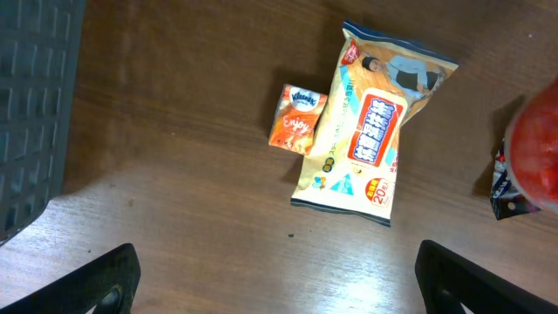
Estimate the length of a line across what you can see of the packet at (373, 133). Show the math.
Real size ≈ 21.5 cm
Edges: (350, 213), (402, 39)
Apparent size = √((402 − 350)² + (213 − 39)²) = 182 px
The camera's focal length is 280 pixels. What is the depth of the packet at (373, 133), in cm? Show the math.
Distance from the camera = focal length × real size / apparent size = 280 × 21.5 / 182 = 33.1 cm
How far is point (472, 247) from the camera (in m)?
0.42
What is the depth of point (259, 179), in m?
0.37
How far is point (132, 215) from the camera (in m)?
0.37
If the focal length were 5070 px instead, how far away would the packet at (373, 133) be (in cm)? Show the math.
Distance from the camera = focal length × real size / apparent size = 5070 × 21.5 / 182 = 598.9 cm
